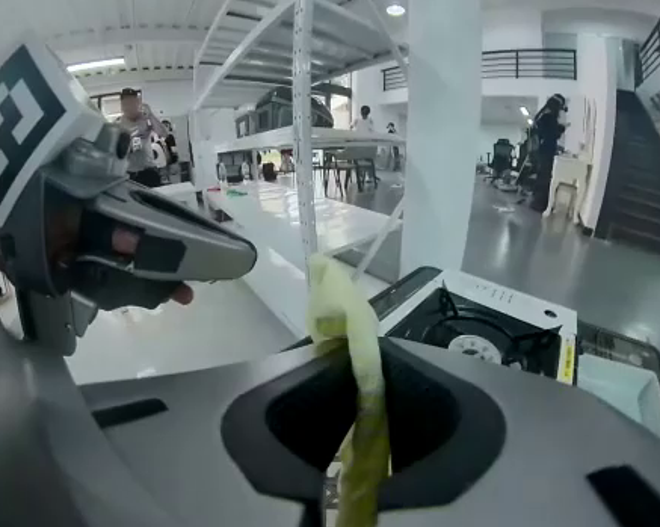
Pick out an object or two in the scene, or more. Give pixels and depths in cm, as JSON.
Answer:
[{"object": "yellow cloth", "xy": [366, 379], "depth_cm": 9.0}]

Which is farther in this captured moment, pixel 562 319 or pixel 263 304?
pixel 263 304

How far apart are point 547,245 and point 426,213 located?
5.672ft

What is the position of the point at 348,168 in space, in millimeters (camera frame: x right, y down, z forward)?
(251, -1470, 3324)

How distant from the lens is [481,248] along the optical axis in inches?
66.65

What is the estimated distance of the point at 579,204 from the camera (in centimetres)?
156.3

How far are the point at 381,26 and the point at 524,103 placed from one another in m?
5.346

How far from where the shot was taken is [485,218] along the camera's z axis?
2.188 metres

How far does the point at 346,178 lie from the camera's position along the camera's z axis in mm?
3462

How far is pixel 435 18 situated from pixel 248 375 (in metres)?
1.030

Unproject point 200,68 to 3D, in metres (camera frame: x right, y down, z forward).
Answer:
(-1.249, -1.636, 1.494)

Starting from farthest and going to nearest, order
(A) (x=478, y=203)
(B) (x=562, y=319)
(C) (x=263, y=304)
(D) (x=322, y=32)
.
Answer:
(A) (x=478, y=203)
(C) (x=263, y=304)
(D) (x=322, y=32)
(B) (x=562, y=319)

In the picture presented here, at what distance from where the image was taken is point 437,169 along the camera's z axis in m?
0.717

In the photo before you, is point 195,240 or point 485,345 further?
point 485,345

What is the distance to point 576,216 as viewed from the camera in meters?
1.629

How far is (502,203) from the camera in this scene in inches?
100.06

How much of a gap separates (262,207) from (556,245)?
249.4cm

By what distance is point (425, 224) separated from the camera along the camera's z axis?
2.754 ft
